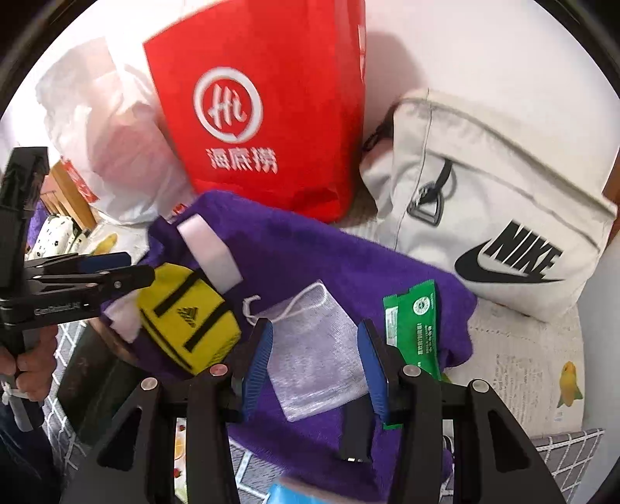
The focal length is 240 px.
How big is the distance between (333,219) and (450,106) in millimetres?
180

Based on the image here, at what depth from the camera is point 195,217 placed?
0.238 meters

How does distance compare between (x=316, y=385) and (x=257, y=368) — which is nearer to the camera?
(x=257, y=368)

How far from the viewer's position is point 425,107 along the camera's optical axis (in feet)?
0.542

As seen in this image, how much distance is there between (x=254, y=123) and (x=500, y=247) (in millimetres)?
261

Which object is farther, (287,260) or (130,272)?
(287,260)

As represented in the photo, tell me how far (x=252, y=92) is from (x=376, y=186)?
0.160 meters

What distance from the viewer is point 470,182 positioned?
167mm

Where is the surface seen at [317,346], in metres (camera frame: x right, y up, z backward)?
(0.002, -0.070, -0.195)

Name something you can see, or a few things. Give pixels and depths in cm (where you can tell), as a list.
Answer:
- green sachet (415, 330): 18.4 cm
- mesh drawstring bag (314, 349)

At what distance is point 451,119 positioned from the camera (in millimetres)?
156

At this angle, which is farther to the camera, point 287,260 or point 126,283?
point 287,260

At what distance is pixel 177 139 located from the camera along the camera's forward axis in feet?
0.796

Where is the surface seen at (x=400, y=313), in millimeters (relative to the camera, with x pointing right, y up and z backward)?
(79, -45, -207)

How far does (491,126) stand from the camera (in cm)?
13.9

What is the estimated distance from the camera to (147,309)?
0.593 feet

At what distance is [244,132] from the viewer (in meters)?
0.208

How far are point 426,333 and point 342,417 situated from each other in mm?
97
